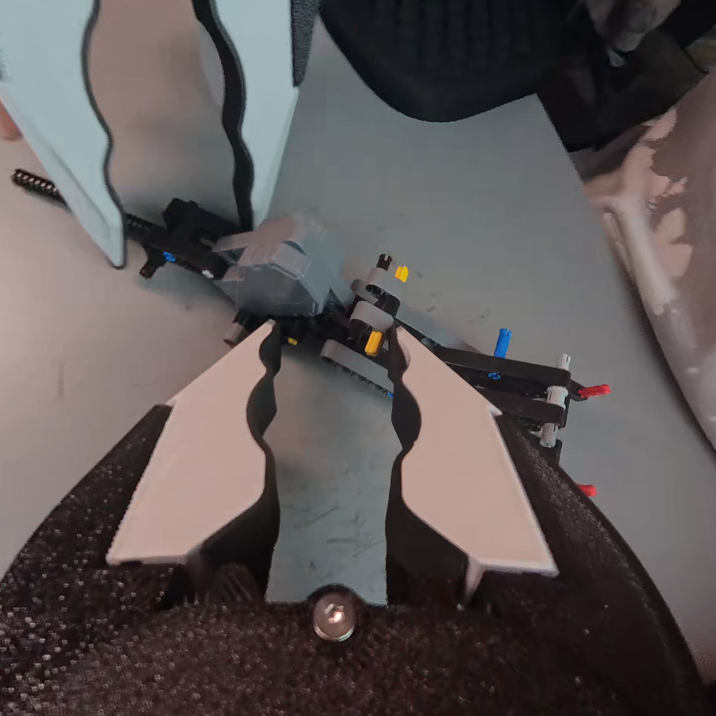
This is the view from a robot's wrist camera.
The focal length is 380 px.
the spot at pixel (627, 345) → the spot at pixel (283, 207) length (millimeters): 217
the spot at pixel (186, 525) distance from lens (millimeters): 64
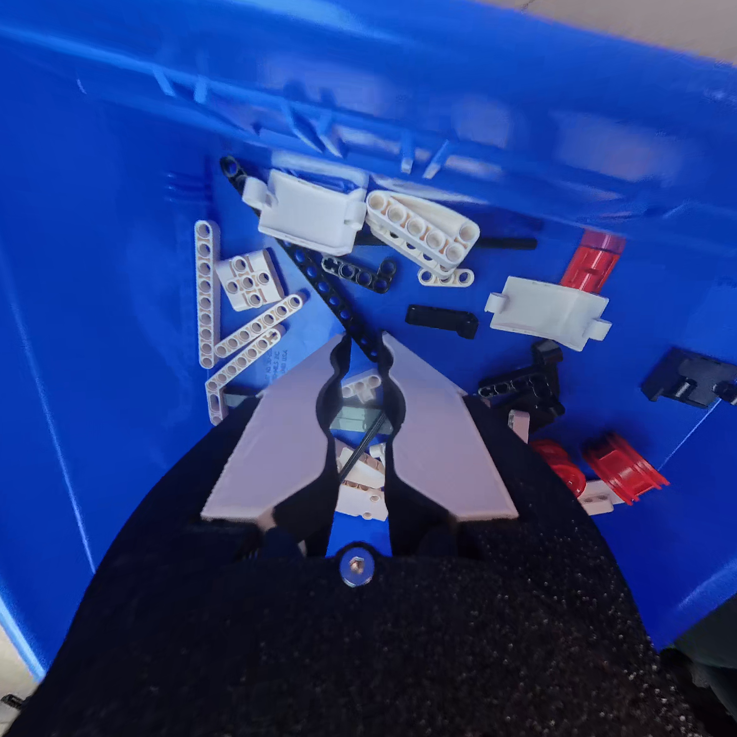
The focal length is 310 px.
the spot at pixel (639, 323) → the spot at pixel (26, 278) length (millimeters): 222
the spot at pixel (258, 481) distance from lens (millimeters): 70
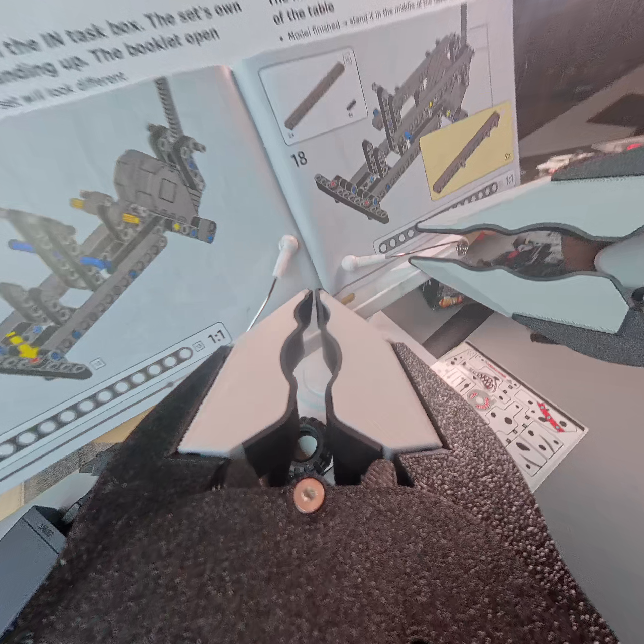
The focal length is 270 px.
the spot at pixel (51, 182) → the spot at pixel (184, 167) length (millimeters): 46
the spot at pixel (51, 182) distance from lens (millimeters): 98
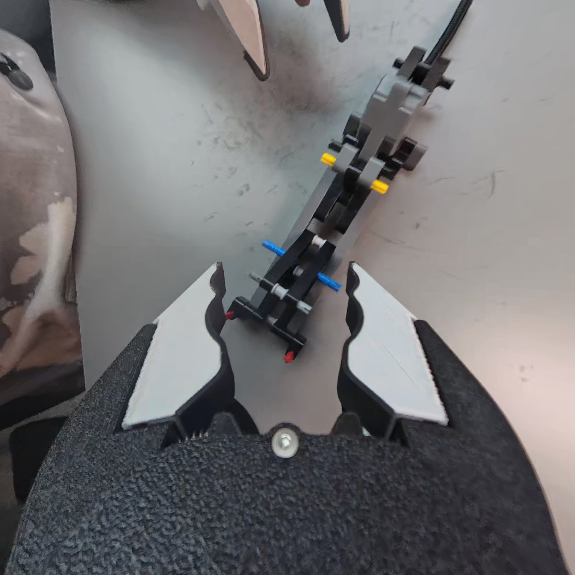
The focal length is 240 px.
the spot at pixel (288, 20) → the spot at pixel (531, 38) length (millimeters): 168
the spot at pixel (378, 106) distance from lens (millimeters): 122
